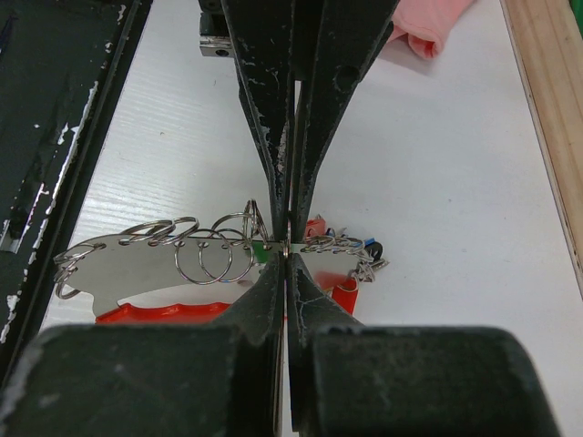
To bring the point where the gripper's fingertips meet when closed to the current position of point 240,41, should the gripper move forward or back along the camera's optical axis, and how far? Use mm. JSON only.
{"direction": "back", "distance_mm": 46}

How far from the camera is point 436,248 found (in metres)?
0.282

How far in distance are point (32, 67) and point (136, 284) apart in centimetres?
18.0

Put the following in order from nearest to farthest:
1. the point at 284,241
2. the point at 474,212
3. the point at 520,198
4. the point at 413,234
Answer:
the point at 284,241, the point at 413,234, the point at 474,212, the point at 520,198

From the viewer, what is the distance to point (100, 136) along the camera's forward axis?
0.231m

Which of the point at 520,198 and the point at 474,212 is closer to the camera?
the point at 474,212

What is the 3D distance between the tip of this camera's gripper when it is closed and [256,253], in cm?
1.6

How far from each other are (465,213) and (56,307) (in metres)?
0.302

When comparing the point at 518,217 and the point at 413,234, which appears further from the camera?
the point at 518,217

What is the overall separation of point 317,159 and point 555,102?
0.329 metres

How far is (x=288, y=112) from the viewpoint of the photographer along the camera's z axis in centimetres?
12.2

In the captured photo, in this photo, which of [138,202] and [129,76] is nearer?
[138,202]

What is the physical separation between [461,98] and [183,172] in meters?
0.267

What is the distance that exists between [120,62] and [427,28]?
25.2 cm

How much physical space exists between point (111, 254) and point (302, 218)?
0.251 ft

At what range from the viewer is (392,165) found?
29.1cm

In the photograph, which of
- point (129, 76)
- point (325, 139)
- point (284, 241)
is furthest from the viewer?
point (129, 76)

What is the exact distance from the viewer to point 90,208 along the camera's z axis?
0.711 ft

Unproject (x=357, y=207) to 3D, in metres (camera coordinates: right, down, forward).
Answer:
(0.050, -0.010, 0.271)

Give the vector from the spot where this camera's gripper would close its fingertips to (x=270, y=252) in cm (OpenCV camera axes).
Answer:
(-0.8, -0.2, 0.9)

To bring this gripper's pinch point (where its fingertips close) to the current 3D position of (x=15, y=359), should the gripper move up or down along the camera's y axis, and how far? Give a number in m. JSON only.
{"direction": "down", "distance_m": 0.058}

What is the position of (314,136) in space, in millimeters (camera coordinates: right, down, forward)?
(8, -30, 128)

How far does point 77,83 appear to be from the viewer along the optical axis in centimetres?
23.3

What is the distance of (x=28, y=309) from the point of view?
0.194 meters

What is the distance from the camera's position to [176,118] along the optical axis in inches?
9.79

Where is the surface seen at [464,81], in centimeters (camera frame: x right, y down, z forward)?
(16.8, -13.5, 34.4)

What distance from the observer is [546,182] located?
338 millimetres
